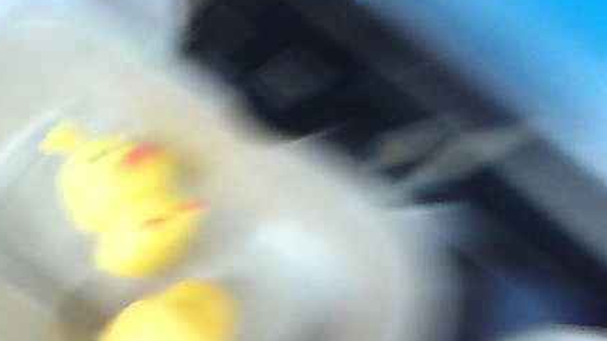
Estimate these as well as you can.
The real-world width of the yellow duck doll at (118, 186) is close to 0.04 meters.
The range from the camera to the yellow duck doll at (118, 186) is 0.22 meters.
